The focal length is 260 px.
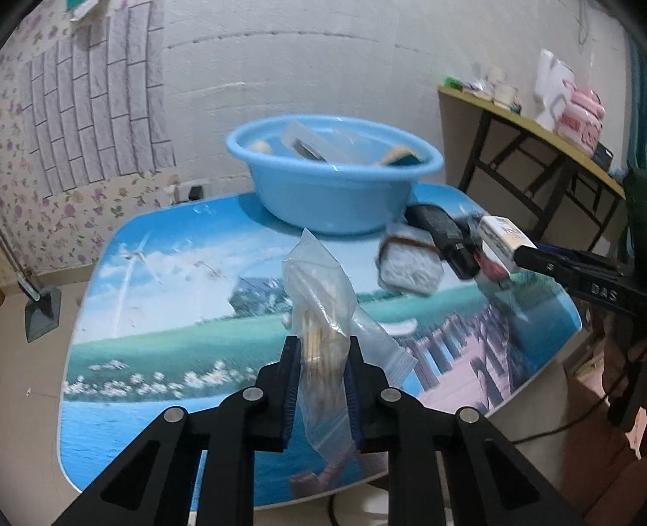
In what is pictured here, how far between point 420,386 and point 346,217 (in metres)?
0.168

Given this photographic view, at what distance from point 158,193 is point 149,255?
0.674 m

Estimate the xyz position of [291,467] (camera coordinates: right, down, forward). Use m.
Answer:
(-0.018, 0.119, 0.117)

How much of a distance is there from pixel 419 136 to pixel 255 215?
0.797 m

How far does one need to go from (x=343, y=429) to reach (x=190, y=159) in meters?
0.857

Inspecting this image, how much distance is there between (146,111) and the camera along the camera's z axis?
55.7cm

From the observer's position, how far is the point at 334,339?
117 millimetres

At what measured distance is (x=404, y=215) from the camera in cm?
32.4

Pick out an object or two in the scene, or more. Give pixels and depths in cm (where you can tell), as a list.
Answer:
- wooden side table (543, 136)
- blue basin (332, 175): 19.5 cm

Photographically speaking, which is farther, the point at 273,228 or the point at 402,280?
the point at 273,228

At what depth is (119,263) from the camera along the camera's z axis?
23.4 centimetres

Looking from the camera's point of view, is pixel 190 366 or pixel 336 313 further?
pixel 190 366

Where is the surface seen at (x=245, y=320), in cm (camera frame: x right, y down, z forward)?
(-6.1, 4.5, 19.5)

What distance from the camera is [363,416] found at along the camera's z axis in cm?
6.9

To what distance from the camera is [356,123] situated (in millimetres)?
372

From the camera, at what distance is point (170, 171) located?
71.7 cm

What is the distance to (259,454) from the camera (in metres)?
0.121
